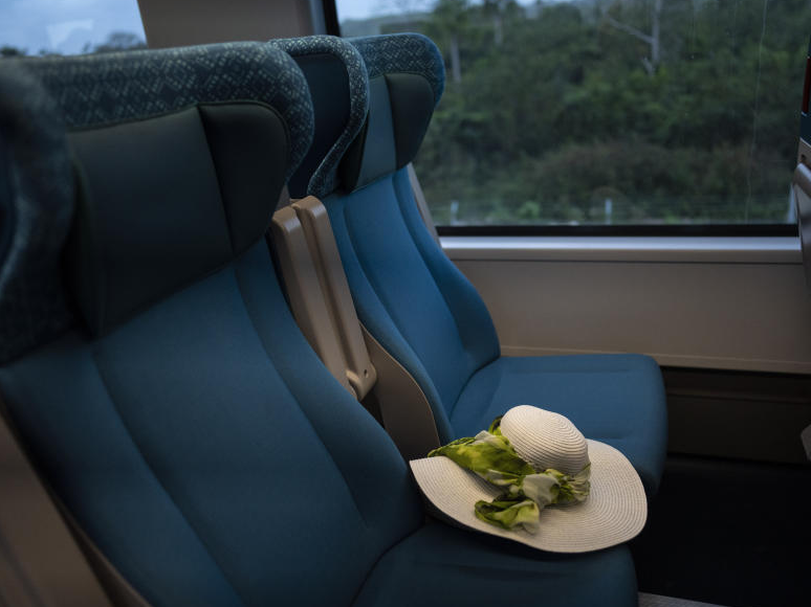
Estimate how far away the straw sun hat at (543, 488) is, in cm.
111.3
